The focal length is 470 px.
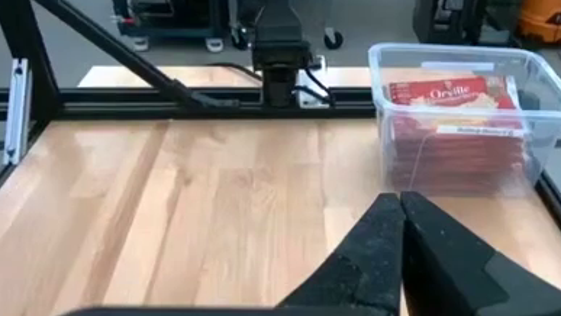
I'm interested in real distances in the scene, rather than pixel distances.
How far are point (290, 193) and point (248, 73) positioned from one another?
1.080 ft

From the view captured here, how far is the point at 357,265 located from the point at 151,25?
3.036 meters

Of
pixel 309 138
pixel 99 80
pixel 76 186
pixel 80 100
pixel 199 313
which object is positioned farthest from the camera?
pixel 99 80

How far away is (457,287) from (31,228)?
62.3cm

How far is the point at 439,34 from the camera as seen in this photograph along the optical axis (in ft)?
9.495

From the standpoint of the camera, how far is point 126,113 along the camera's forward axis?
0.773m

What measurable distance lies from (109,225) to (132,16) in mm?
2518

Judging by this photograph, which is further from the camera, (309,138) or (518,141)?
(309,138)

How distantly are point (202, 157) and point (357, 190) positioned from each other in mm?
229

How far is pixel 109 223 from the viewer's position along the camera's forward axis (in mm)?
599

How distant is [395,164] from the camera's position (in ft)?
1.928

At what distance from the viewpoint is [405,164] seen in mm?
584

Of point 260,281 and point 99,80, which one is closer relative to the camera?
point 260,281

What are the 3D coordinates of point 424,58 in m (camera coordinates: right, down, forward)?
(0.207, -0.143, 0.646)

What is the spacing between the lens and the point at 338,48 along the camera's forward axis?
2818 mm

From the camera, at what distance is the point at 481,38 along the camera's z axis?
9.574ft

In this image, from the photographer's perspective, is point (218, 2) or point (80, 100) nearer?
point (80, 100)

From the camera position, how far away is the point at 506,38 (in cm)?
292.6

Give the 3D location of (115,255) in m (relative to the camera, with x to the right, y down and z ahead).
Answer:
(-0.180, 0.108, 0.559)

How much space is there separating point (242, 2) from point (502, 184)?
100.26 inches

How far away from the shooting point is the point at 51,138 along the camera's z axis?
2.450 feet

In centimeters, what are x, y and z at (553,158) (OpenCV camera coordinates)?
(125.5, 0.8, 199.8)

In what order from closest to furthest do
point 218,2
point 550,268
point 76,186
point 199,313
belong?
point 199,313
point 550,268
point 76,186
point 218,2
